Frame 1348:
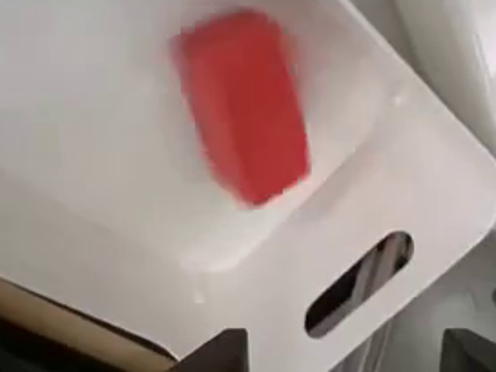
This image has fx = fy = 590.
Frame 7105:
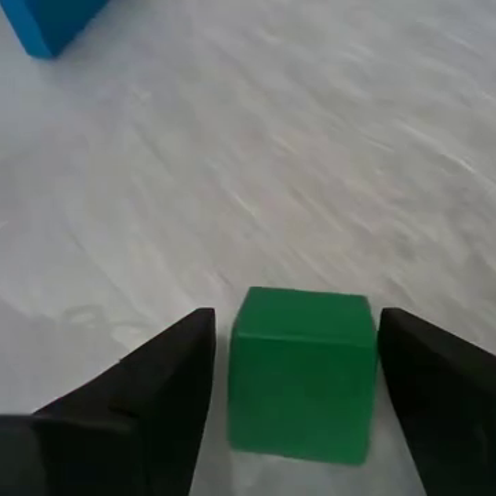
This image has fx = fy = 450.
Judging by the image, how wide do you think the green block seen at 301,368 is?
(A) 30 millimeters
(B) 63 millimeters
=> A
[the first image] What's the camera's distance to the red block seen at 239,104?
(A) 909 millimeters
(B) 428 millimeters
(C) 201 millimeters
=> C
